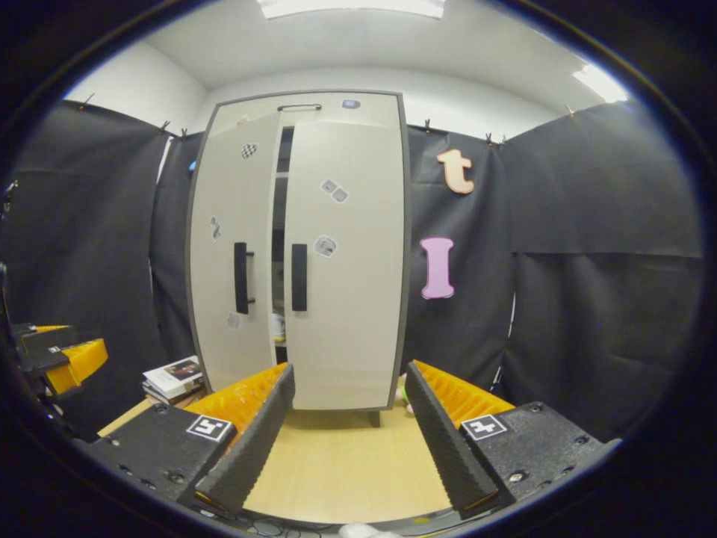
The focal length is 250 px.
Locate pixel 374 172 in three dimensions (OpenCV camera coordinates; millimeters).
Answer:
(37, -234, 473)

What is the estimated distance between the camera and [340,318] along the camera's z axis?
1.582ft

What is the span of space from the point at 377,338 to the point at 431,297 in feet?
2.212

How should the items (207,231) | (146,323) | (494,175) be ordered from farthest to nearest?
(494,175) > (146,323) > (207,231)

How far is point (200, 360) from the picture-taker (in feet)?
1.562

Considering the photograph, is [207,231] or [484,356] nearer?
[207,231]

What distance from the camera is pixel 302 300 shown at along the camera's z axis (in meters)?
0.442

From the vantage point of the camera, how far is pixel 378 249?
1.590 ft

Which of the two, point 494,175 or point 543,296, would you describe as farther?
point 494,175

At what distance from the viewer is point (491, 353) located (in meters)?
1.109

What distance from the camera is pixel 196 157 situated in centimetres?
87.6

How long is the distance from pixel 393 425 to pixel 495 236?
1.070 m

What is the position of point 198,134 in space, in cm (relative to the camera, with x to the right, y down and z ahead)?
(-85.4, -85.0, 87.1)

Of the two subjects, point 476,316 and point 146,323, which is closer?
point 146,323

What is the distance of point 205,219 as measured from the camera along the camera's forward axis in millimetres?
444

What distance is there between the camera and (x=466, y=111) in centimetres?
110.6

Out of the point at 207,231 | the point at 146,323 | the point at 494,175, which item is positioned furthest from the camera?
the point at 494,175

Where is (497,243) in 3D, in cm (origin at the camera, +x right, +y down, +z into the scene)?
(72.3, -15.4, 107.7)

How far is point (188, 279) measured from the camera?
467 mm

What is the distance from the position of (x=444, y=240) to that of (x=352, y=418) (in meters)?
0.938

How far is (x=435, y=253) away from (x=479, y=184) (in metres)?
0.503

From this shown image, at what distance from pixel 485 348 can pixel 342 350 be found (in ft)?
3.294

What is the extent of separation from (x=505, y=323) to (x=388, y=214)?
1.063 metres
